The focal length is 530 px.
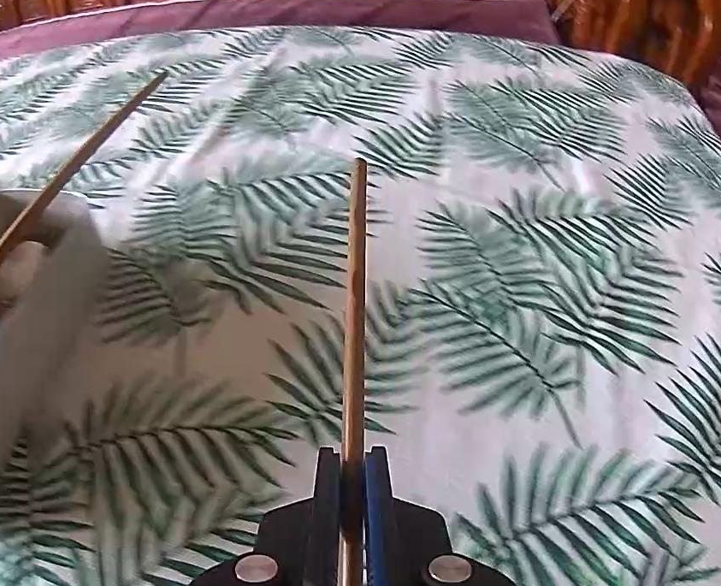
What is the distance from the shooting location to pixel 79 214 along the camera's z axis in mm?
279

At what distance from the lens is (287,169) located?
0.388 metres

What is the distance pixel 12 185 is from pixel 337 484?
0.456 meters

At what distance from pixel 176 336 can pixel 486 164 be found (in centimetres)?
25.9

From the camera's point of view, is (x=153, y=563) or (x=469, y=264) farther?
(x=469, y=264)

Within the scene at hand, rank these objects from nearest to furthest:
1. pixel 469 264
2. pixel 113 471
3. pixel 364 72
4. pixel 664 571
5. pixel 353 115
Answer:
1. pixel 664 571
2. pixel 113 471
3. pixel 469 264
4. pixel 353 115
5. pixel 364 72

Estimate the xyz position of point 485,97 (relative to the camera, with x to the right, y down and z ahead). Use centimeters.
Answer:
(11.9, -18.7, 47.1)

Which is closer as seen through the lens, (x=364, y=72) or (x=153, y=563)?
(x=153, y=563)

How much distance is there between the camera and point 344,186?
14.64 inches

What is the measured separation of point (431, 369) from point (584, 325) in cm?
9.8

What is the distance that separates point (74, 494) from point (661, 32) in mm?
951

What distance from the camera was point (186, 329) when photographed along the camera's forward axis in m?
0.287

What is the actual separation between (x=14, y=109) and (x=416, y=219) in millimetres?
525

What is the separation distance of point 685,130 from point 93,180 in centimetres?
56.8

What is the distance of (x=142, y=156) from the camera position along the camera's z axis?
0.413 meters

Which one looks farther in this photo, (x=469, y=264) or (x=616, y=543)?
(x=469, y=264)

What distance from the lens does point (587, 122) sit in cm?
44.8

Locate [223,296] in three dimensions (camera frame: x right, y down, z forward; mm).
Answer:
(-80, 1, 303)

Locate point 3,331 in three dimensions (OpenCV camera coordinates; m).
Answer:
(-0.178, 0.016, 0.220)

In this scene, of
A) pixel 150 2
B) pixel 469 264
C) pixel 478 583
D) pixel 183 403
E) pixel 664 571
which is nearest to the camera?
pixel 478 583

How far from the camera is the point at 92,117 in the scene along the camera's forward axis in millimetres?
476

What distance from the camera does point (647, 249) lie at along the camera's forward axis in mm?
332

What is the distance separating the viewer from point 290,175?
0.383 metres
